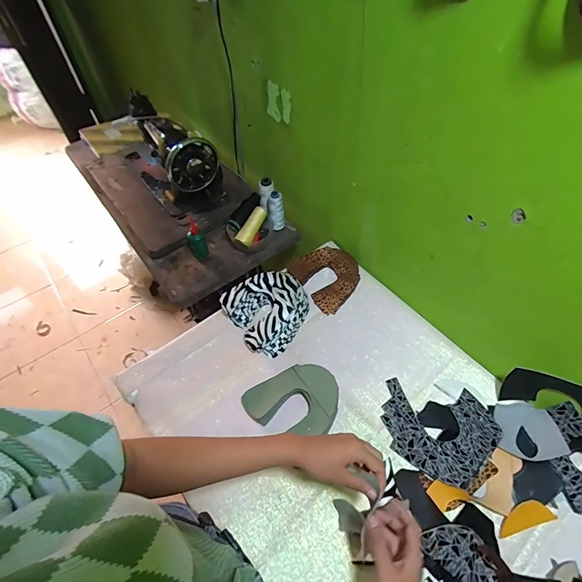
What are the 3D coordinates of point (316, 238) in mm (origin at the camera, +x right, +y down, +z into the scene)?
(78, -157, 1043)

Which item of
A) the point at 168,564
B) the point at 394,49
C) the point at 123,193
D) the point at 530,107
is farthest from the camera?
the point at 123,193

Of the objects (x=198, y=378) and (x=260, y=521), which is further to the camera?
(x=198, y=378)

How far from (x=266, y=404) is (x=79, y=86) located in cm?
229.4

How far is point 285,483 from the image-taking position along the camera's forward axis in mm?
602

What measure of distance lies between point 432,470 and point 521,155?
515 millimetres

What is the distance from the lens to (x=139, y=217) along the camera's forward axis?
3.198 ft

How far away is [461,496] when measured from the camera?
1.923ft

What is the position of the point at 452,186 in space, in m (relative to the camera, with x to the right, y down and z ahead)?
(0.268, -0.175, 0.576)

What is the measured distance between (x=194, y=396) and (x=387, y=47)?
69.5cm

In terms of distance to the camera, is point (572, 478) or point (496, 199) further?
point (572, 478)

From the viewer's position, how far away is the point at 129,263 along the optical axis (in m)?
1.628

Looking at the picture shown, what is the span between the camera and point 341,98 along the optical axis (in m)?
0.673

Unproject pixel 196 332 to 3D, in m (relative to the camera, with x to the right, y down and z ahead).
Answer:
(-0.210, 0.091, 0.771)

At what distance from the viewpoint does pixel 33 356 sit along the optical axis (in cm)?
151.3

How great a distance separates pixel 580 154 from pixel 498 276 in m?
0.223

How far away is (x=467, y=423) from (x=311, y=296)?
0.410 m

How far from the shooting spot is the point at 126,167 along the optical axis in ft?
3.684

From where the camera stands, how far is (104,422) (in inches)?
13.70

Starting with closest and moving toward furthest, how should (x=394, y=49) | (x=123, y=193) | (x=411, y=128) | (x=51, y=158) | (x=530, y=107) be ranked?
(x=530, y=107)
(x=394, y=49)
(x=411, y=128)
(x=123, y=193)
(x=51, y=158)

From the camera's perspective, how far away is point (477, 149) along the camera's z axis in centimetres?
51.2

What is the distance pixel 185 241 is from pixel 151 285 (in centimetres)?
90.4
